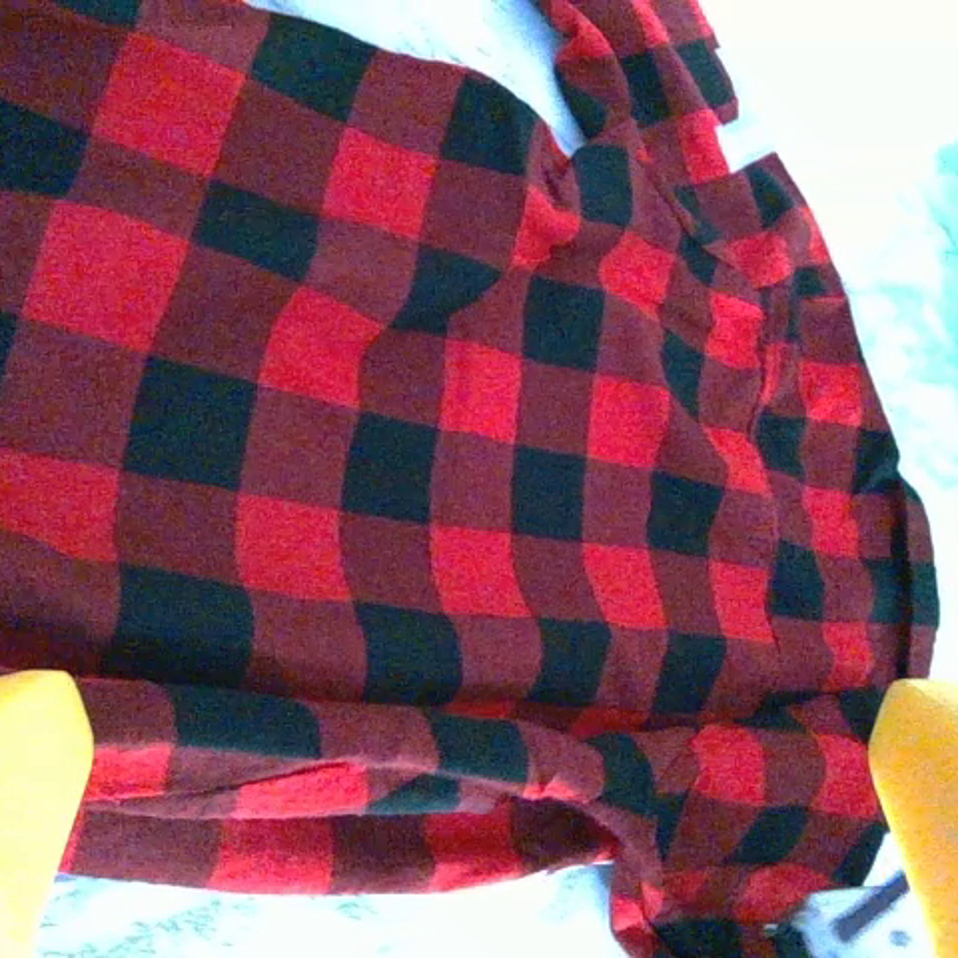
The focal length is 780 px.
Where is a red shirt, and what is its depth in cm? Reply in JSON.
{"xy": [396, 400], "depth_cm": 31.1}
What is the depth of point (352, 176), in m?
0.300
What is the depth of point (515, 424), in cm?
34.3
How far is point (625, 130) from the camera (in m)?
0.378
